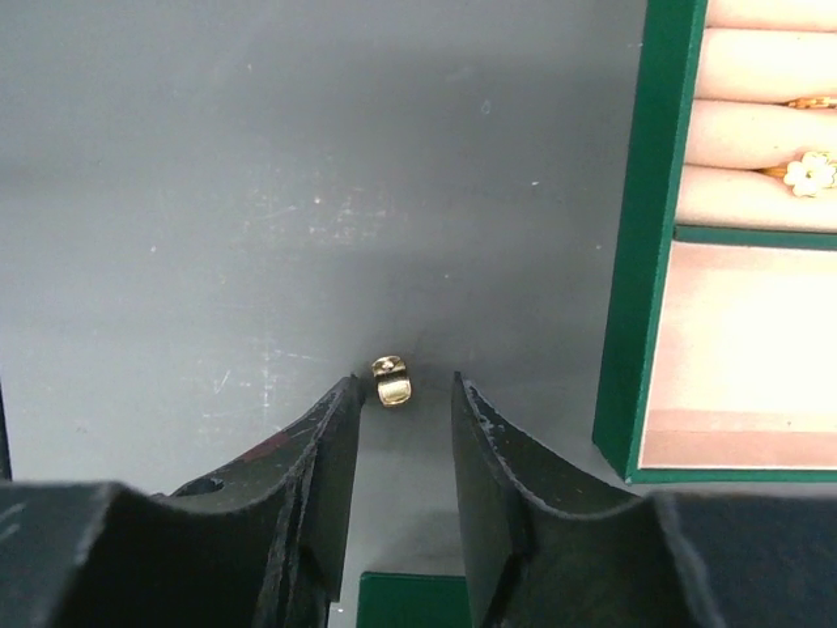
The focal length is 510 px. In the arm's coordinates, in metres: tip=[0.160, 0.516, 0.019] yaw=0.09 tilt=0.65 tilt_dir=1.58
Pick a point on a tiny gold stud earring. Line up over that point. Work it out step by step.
Tiny gold stud earring: at (387, 369)
Going straight down, the gripper lands at: (405, 387)
Gap right in the image ~ -0.006 m
Gap up in the image ~ 0.006 m
Image right, in the arm's axes = (cos(yaw), sin(yaw)) = (cos(0.09), sin(0.09)) = (0.996, 0.090)
Image up, in the arm's axes = (-sin(yaw), cos(yaw)) = (-0.090, 0.996)
Move = gap right * image right + gap up * image up = -0.006 * (0.996, 0.090) + 0.006 * (-0.090, 0.996) = (-0.007, 0.005) m
Target = tip + move = (0.160, 0.516) + (-0.007, 0.005) = (0.153, 0.521) m
Length of the move = sqrt((-0.007)**2 + 0.005**2) = 0.009 m
Lined up to begin with (within 0.02 m)? 0.009 < 0.02, so yes
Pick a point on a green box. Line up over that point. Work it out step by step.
Green box: at (672, 38)
Going straight down, the gripper lands at: (405, 387)
Gap right in the image ~ 0.060 m
Gap up in the image ~ 0.090 m
Image right, in the arm's axes = (cos(yaw), sin(yaw)) = (cos(0.09), sin(0.09)) = (0.996, 0.090)
Image up, in the arm's axes = (-sin(yaw), cos(yaw)) = (-0.090, 0.996)
Move = gap right * image right + gap up * image up = 0.060 * (0.996, 0.090) + 0.090 * (-0.090, 0.996) = (0.052, 0.095) m
Target = tip + move = (0.160, 0.516) + (0.052, 0.095) = (0.212, 0.611) m
Length of the move = sqrt(0.052**2 + 0.095**2) = 0.108 m
Lined up to begin with (within 0.02 m)? 0.108 >= 0.02, so no
